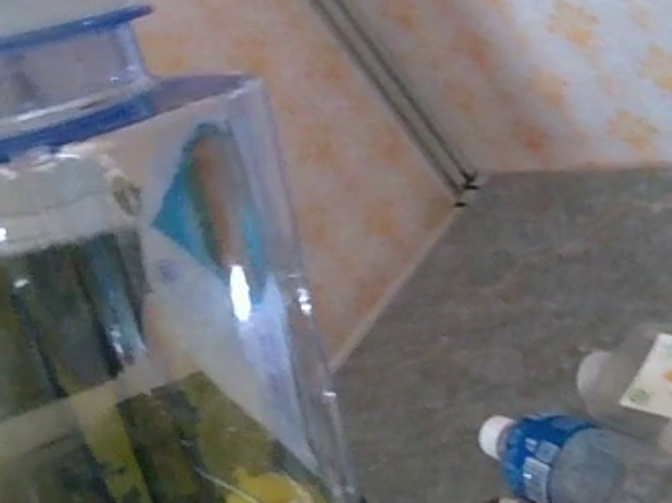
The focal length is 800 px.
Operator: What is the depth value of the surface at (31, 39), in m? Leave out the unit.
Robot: 0.087
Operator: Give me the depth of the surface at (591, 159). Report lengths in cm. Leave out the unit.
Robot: 83.0
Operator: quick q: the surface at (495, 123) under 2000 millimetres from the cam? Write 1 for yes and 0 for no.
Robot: 1
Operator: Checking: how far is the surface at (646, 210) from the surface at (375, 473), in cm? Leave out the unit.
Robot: 33.8
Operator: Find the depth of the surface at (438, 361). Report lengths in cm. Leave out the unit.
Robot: 74.7
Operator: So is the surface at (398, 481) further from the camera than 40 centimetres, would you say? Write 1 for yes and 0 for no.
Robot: 1
